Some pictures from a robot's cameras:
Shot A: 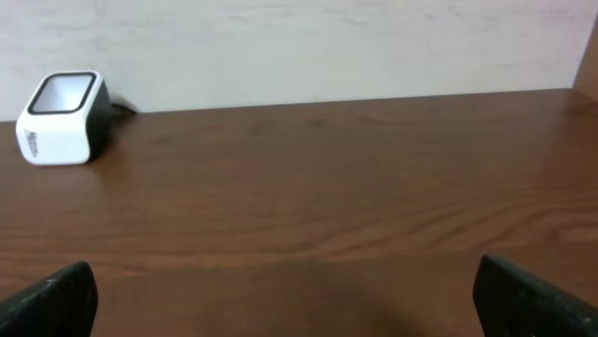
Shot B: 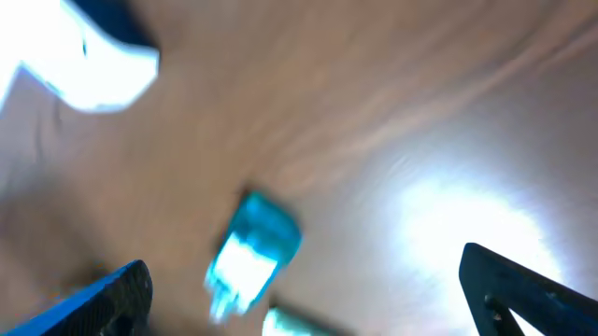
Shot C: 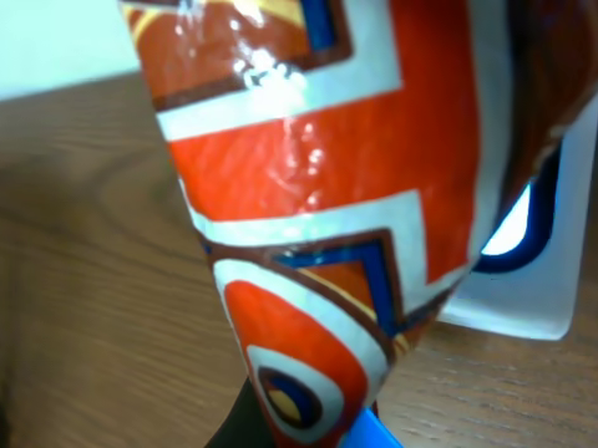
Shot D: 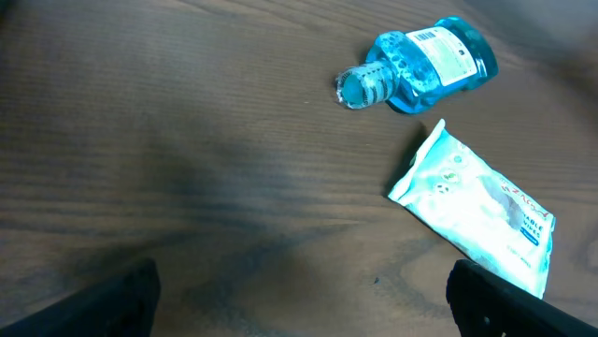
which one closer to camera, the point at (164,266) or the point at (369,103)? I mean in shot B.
Looks like the point at (369,103).

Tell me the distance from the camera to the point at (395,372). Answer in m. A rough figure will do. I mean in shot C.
0.20 metres or so.

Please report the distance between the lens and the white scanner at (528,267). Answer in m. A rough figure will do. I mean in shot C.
Depth: 0.12 metres.

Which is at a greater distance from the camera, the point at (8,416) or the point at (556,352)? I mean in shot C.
The point at (8,416) lies farther out.

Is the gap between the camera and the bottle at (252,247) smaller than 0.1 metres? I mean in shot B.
No.

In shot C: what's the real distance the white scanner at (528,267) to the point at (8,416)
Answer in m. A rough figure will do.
The distance is about 0.42 metres.

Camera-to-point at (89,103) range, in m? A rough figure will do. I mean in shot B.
Maybe 0.31 metres.

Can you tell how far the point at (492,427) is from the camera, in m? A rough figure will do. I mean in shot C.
0.17 metres or so.

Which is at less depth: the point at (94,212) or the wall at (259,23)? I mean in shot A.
Pretty sure it's the point at (94,212).

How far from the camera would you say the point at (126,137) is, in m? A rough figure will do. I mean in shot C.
About 0.32 metres.

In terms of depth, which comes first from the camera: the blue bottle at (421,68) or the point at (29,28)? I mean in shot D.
The point at (29,28) is in front.

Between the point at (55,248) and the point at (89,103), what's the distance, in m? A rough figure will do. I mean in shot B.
0.43 metres or so.

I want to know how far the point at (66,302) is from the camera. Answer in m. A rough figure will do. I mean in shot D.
0.07 metres or so.

